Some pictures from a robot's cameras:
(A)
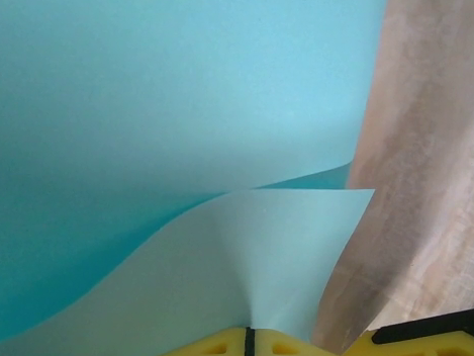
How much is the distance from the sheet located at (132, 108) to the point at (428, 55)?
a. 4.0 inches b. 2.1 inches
a. 4.0 inches
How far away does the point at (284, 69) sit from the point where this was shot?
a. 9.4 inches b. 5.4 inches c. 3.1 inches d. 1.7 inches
c. 3.1 inches
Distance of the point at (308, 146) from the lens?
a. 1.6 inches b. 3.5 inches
b. 3.5 inches
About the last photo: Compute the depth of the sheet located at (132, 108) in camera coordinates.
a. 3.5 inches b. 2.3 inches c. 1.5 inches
b. 2.3 inches
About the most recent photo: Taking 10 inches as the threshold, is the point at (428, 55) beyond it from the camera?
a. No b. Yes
a. No
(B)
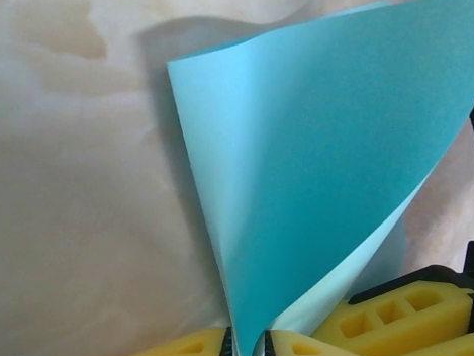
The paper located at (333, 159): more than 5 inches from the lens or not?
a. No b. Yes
a. No
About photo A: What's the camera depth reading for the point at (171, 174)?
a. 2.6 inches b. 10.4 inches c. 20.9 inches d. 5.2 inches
a. 2.6 inches
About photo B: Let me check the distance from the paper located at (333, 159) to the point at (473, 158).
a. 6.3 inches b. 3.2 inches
a. 6.3 inches
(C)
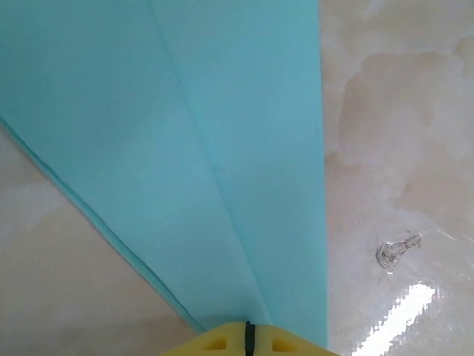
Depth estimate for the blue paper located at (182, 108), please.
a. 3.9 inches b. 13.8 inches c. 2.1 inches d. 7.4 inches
a. 3.9 inches
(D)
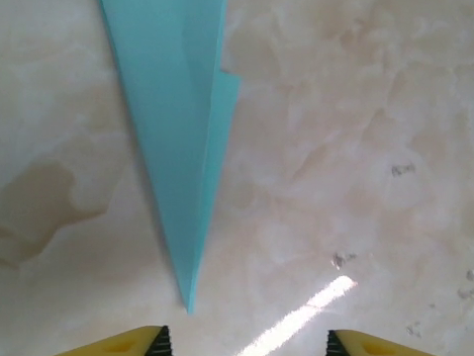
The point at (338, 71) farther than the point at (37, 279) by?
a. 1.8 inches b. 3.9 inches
a. 1.8 inches
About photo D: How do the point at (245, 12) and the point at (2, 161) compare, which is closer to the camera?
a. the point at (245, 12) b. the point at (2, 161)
b. the point at (2, 161)
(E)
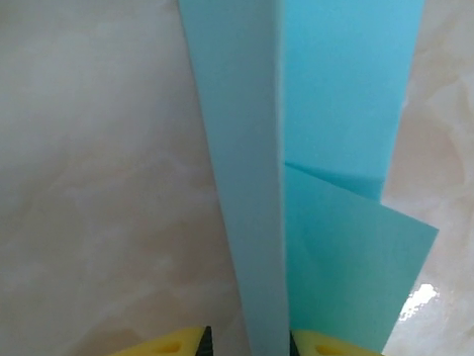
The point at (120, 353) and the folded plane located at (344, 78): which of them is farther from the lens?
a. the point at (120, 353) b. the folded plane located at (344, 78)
b. the folded plane located at (344, 78)
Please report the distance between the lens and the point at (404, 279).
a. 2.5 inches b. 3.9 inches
b. 3.9 inches
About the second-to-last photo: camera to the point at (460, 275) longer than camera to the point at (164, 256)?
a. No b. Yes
b. Yes
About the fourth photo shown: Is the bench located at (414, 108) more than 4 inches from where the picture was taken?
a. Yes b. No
a. Yes
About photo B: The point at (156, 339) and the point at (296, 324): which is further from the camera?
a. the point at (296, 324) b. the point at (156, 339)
a. the point at (296, 324)
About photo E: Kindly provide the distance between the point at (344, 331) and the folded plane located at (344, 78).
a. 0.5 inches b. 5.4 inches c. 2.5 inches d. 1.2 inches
c. 2.5 inches
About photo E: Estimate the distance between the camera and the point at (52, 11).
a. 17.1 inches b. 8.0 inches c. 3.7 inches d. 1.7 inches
c. 3.7 inches
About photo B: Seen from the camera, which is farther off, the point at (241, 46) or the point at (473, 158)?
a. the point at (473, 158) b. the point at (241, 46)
a. the point at (473, 158)
